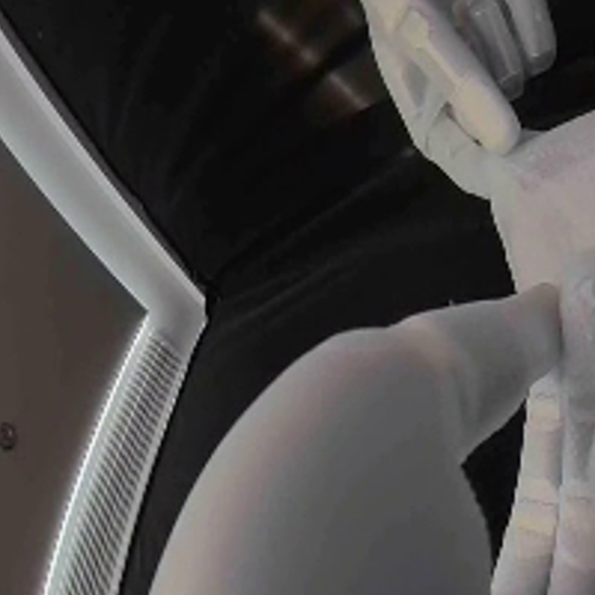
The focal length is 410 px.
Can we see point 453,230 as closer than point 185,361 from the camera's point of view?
Yes

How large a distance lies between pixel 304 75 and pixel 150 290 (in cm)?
79.0

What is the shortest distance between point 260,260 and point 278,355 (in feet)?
1.586

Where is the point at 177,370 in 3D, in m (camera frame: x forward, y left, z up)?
(1.493, 0.445, -0.192)

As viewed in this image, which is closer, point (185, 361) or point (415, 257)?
point (415, 257)

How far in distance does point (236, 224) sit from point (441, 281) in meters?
0.856

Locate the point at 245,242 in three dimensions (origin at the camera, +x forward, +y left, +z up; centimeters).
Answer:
(152.1, 19.1, 16.0)

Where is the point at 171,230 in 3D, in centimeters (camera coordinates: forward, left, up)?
(157.6, 48.3, 21.0)

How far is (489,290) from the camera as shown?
73.0cm

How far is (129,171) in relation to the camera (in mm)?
1477

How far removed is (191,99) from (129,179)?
0.381 metres

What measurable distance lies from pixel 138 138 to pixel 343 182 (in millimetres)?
715

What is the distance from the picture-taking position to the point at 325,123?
122.3cm

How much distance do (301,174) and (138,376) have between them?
0.753 meters

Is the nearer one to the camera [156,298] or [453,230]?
[453,230]

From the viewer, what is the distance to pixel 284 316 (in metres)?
1.227

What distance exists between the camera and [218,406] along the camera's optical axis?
122.8 cm

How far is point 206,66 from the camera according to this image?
3.969ft

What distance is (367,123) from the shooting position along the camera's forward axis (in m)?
1.190

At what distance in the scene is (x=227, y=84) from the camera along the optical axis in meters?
1.225

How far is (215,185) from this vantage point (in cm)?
142.4
